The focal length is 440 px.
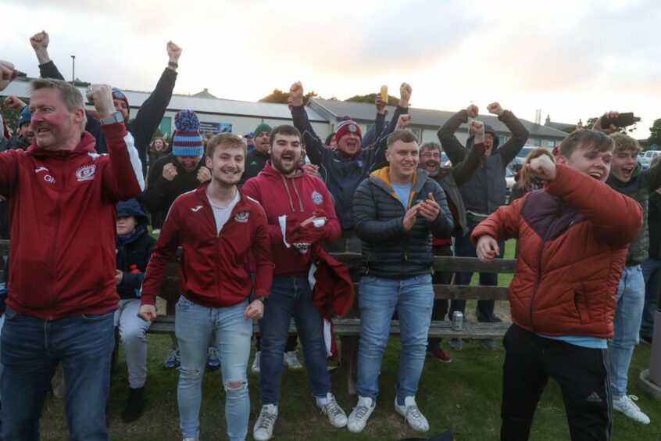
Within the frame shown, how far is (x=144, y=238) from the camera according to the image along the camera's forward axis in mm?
3854

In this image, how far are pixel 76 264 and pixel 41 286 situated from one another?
0.63 feet

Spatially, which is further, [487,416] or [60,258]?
[487,416]

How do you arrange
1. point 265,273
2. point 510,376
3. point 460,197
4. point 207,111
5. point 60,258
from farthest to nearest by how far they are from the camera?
point 207,111 > point 460,197 > point 265,273 > point 510,376 > point 60,258

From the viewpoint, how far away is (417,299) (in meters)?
3.62

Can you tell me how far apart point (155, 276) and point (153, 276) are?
16 millimetres

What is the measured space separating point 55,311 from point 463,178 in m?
4.33

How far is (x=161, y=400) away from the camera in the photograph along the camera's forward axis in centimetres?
386

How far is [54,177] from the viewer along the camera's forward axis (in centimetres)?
228

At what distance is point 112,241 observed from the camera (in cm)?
246

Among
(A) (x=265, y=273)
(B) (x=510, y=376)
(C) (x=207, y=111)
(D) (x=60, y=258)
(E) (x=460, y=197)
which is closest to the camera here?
(D) (x=60, y=258)

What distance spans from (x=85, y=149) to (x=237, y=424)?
1998 millimetres

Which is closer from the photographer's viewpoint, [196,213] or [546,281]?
[546,281]

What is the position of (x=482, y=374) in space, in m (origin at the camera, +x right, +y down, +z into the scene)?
(1.56, 1.58, 4.54)

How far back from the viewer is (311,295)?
358 centimetres

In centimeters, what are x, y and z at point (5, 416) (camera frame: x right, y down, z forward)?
(-167, 101, 227)

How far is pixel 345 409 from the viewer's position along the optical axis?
12.7 ft

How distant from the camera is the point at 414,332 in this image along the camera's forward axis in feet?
11.9

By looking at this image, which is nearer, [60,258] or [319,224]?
[60,258]

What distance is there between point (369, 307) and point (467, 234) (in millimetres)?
2317

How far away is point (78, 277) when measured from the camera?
2258mm

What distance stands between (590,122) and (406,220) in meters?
40.9

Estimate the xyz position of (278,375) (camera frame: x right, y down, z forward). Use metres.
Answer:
(-0.41, 1.24, 3.52)
